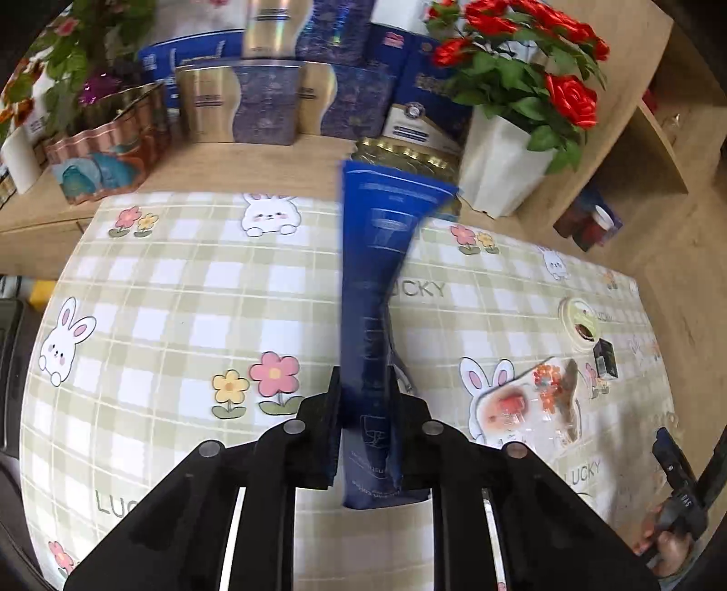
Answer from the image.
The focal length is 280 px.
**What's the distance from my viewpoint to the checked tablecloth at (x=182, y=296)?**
229 mm

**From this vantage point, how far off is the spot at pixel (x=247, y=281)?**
255 mm

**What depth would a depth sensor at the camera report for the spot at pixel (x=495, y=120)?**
321 mm

